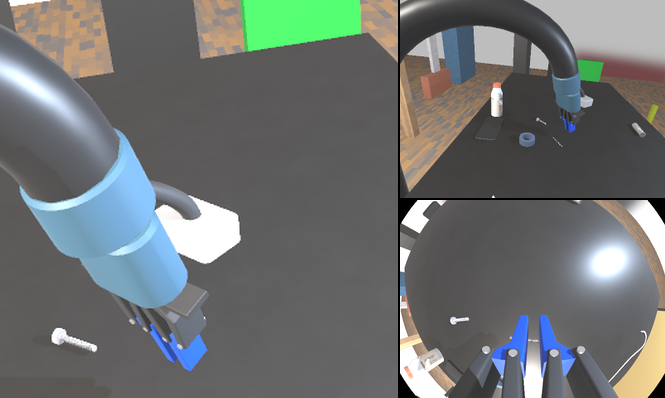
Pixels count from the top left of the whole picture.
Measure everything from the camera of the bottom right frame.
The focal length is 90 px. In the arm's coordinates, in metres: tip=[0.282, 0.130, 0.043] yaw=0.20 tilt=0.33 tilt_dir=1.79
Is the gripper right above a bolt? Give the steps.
Bolt: pixel (454, 320)
Where the gripper would land: (533, 316)
Error right in the picture ≈ -0.146 m
Error up in the picture ≈ -0.014 m
Picture right, in the arm's axes = (cos(yaw), sin(yaw)) = (cos(0.20), sin(0.20)) = (0.980, 0.199)
Picture up, in the arm's axes = (-sin(yaw), cos(yaw)) = (-0.199, 0.980)
Move = error right · picture right + error up · picture up = -0.146 · (0.980, 0.199) + (-0.014) · (-0.199, 0.980) = (-0.140, -0.043) m
Goal = tip + move = (0.282, 0.130) + (-0.140, -0.043) = (0.142, 0.087) m
Length of the move = √((-0.140)² + (-0.043)²) = 0.146 m
Lined up (within 0.02 m)? 0.146 ≥ 0.02, so no
